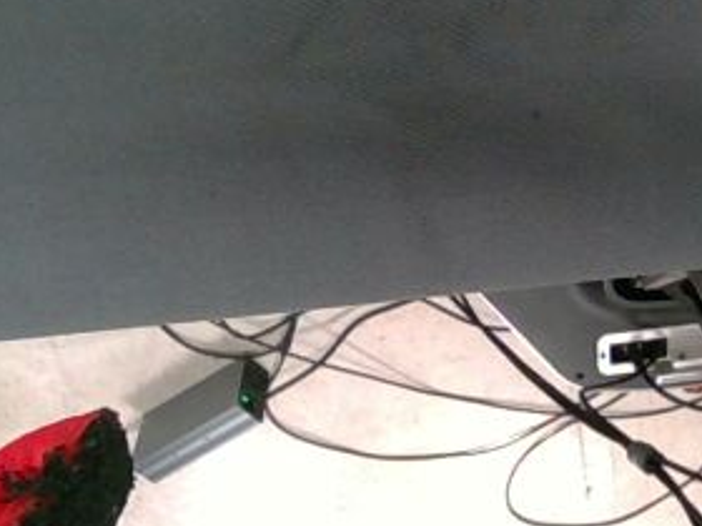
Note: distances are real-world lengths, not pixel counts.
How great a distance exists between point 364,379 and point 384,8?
1.284 metres

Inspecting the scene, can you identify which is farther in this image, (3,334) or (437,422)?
(437,422)

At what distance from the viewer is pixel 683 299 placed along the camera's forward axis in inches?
35.79

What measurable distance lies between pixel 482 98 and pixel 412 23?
0.062 ft

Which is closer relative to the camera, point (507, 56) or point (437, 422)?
point (507, 56)

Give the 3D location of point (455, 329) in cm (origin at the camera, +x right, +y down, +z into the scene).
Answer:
(14.7, 9.2, 136.1)

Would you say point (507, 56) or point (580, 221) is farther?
point (580, 221)

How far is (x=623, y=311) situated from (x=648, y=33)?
31.25 inches

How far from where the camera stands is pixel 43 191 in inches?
7.39

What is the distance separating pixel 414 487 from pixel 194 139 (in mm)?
1455

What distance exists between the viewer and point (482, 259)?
0.193 m

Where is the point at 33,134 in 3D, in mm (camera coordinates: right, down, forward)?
(-54, -23, 180)

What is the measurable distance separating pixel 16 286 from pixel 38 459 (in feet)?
0.397

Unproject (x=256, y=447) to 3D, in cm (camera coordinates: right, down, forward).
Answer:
(-13.5, 27.7, 152.5)

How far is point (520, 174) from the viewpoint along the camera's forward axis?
0.180 metres

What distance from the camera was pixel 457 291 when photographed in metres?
0.199

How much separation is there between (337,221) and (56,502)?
11.0 centimetres

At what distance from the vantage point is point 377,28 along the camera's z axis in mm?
163

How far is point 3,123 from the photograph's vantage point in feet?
0.587

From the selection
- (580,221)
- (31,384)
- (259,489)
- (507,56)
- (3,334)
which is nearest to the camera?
(507,56)

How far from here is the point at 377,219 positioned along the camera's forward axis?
0.619ft

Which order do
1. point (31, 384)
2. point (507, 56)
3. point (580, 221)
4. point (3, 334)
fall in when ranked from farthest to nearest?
point (31, 384) → point (3, 334) → point (580, 221) → point (507, 56)

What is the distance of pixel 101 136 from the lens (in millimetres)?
180
